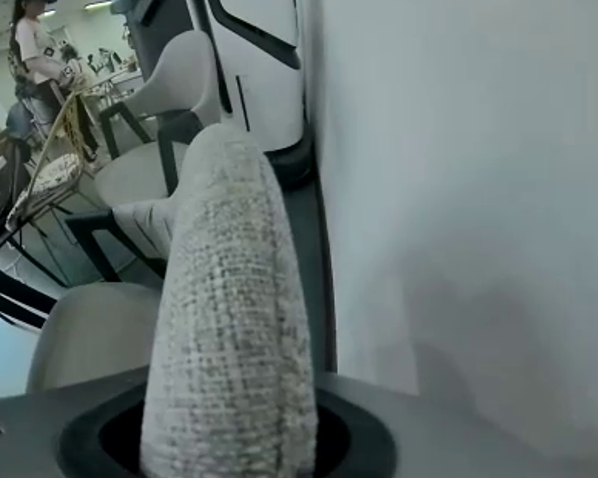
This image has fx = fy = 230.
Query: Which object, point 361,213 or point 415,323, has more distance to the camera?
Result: point 361,213
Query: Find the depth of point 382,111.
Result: 0.403 m
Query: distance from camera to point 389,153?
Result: 0.400 m
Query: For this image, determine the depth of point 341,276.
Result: 0.742 m
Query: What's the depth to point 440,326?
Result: 0.253 m
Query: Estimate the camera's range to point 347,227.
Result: 0.688 m
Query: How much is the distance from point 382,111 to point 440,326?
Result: 0.354 m
